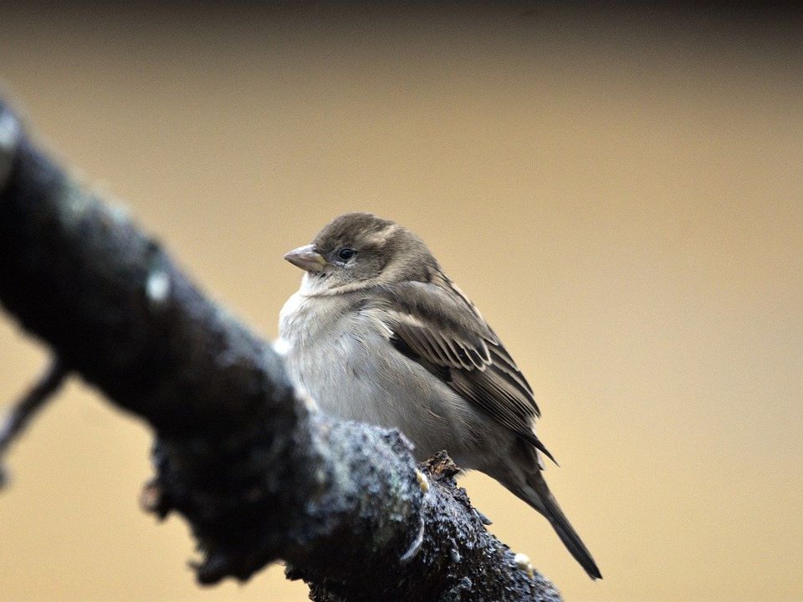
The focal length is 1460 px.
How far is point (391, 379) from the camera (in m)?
0.428
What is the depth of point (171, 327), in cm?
24.8
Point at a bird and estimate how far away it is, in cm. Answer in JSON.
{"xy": [412, 358], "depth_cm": 43.9}
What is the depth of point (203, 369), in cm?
25.2
